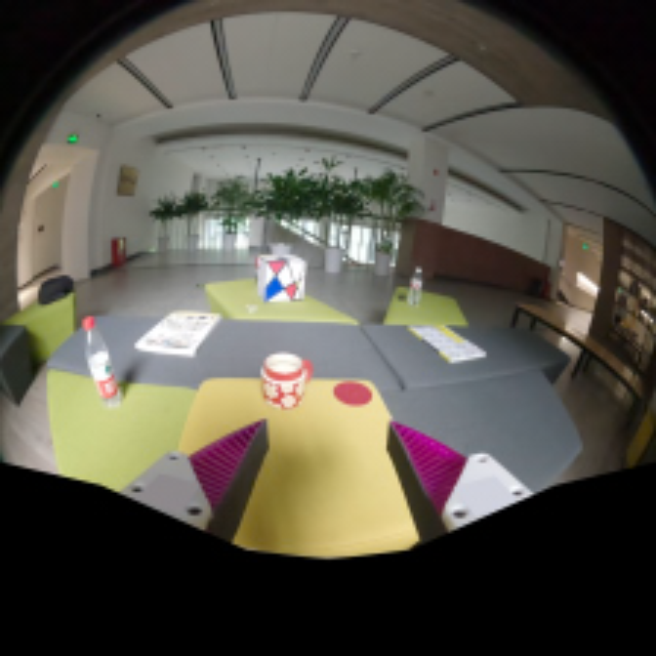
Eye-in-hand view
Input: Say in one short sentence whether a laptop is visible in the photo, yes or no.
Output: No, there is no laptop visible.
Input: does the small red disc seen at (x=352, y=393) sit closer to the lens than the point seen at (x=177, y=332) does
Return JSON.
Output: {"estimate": true}
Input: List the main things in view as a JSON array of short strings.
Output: ["patterned mug", "round flat disc", "plastic bottles", "printed papers or magazines", "multicoloured box", "potted plants", "padded seats", "wooden bench", "bookshelf", "gripper fingers"]
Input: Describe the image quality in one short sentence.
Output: The image is low-resolution and slightly soft, with strong fisheye distortion and black borders.
